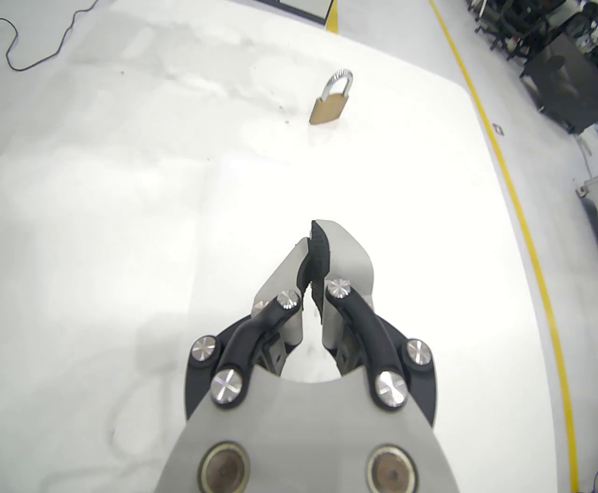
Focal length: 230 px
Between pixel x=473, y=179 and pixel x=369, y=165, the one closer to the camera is pixel x=369, y=165.
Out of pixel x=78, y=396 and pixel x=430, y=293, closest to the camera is pixel x=78, y=396.
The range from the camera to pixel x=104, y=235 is 16.7 cm.
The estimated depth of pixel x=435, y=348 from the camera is 20.5 cm.
